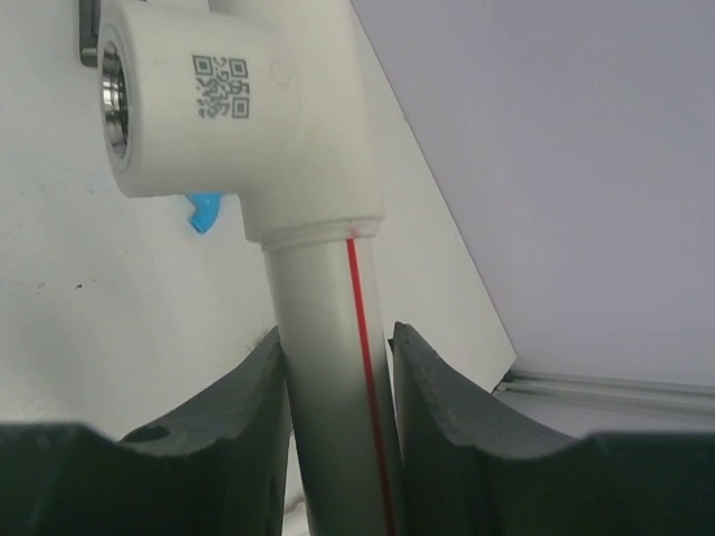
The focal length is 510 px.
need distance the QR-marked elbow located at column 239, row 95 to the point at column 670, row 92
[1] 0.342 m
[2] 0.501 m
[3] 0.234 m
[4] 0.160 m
[2]
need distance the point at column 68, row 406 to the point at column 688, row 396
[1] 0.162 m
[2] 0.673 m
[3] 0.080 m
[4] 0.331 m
[2]
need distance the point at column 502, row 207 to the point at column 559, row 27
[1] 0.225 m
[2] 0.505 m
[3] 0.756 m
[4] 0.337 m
[1]
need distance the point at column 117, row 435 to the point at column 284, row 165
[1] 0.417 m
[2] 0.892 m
[1]
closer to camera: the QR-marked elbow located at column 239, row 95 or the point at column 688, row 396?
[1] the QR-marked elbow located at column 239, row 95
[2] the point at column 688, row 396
[1]
